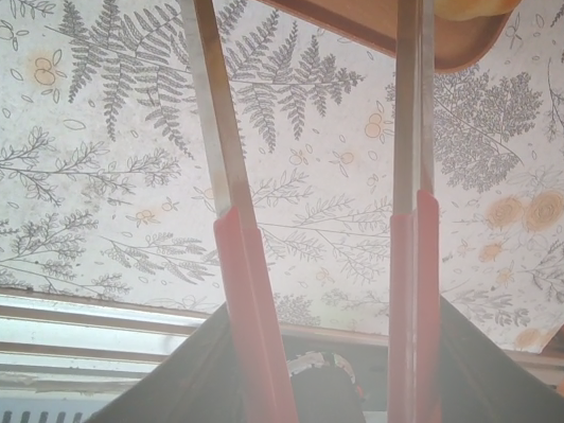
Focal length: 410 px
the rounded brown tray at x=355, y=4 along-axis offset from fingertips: 16.7 cm
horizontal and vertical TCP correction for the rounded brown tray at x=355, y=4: Right: 1.4 cm; up: 5.2 cm
